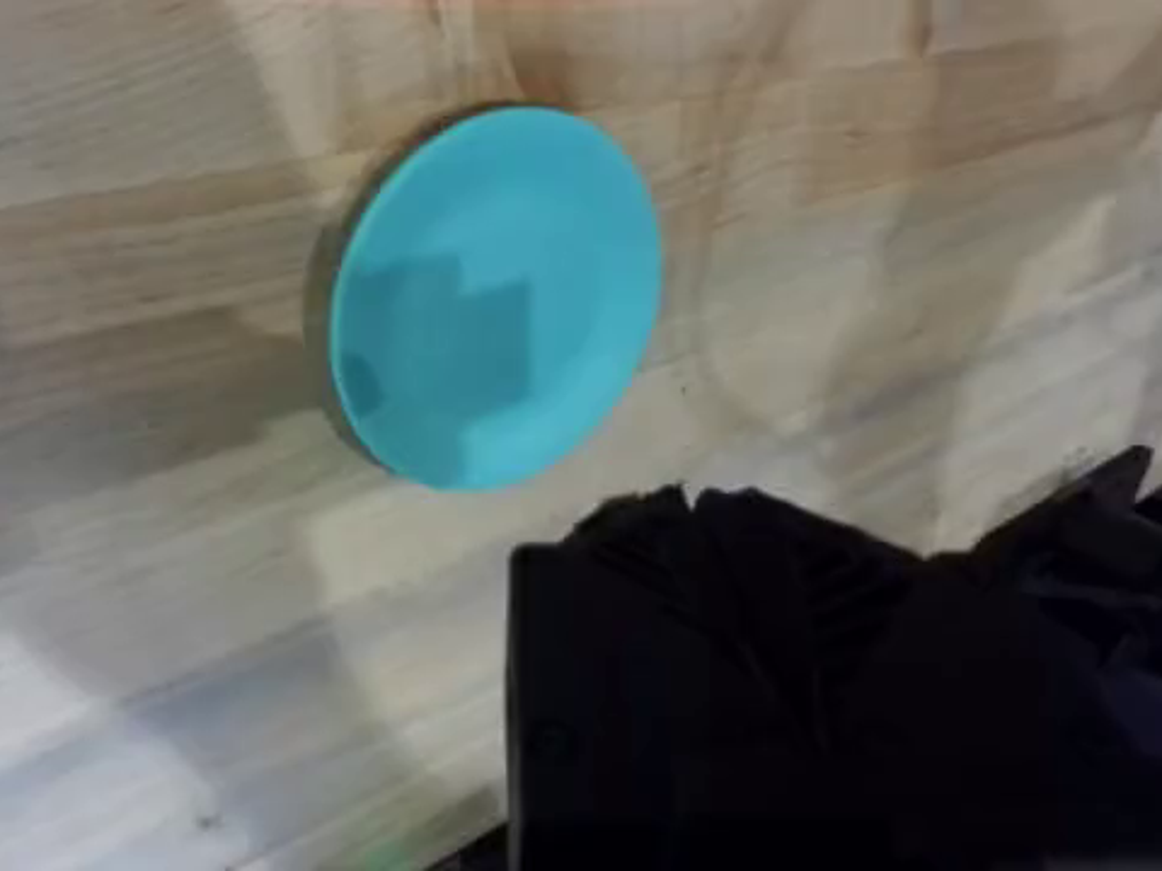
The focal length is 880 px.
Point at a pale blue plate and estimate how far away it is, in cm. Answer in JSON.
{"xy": [492, 310], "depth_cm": 26.0}
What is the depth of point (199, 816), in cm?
28.4
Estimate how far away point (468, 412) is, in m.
0.269
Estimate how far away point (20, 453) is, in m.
0.206
